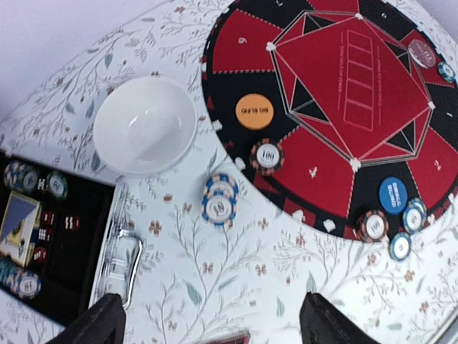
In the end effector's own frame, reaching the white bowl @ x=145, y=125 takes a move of 8.2 cm left, 1.2 cm up and 24.3 cm forward.
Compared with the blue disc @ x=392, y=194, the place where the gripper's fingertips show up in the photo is lower.
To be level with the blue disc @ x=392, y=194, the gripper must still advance 18.8 cm.
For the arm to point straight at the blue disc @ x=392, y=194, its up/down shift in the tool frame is 5.6 cm down.
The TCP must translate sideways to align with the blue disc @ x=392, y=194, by 23.8 cm right.
